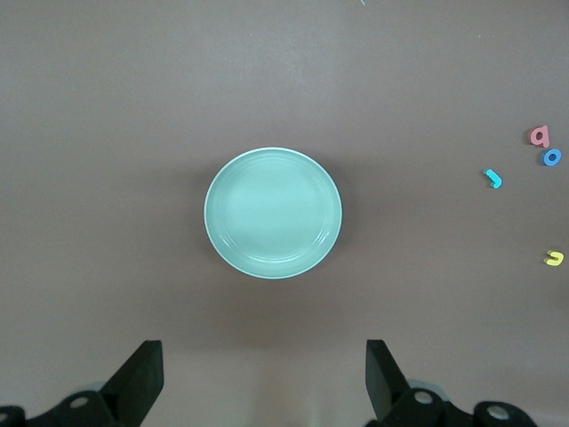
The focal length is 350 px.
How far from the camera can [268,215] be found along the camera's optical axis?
51.4 centimetres

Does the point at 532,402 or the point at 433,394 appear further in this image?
the point at 532,402

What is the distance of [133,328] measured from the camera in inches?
22.41

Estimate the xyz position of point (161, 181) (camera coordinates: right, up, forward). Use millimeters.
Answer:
(-182, 53, 498)

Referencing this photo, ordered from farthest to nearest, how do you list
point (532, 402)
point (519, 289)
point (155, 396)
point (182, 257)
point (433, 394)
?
point (532, 402), point (519, 289), point (182, 257), point (155, 396), point (433, 394)

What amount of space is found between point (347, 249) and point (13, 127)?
50.6cm

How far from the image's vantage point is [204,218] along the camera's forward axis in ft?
1.70

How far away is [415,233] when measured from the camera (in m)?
0.54

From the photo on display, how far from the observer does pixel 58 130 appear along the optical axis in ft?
1.55

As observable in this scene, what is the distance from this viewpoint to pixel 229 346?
586 mm

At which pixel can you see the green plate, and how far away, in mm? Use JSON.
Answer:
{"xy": [273, 212], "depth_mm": 513}

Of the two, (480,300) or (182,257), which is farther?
(480,300)

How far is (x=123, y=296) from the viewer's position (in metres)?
0.55

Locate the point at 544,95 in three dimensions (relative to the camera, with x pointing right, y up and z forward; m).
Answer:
(0.362, 0.171, 0.481)

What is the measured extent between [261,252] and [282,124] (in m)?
0.19

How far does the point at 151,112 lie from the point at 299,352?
0.45 metres

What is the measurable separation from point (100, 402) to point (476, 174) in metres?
0.54

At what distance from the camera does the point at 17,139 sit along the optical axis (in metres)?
0.47
